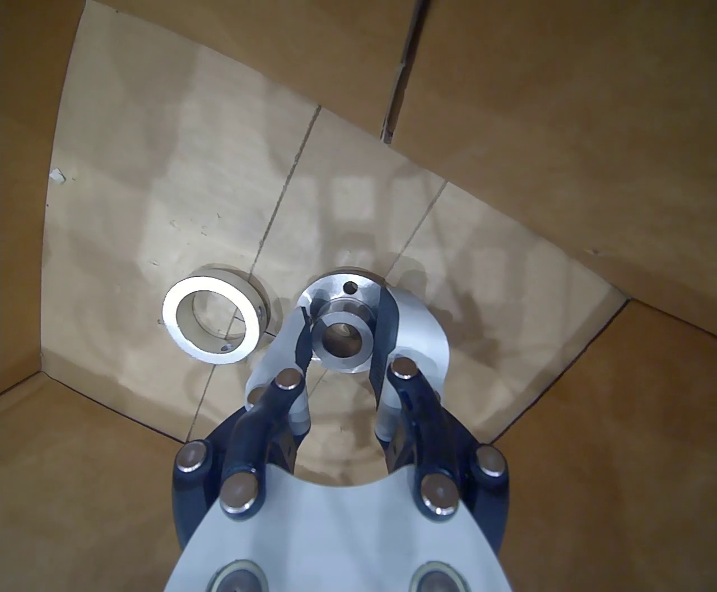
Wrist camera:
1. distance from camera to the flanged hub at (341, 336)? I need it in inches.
5.5
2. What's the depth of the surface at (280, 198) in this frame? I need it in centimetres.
12.6
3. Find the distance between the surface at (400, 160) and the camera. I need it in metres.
0.120
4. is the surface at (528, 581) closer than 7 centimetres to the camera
Nope.
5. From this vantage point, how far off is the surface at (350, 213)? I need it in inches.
5.0
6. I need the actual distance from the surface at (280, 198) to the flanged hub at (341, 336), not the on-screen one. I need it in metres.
0.073
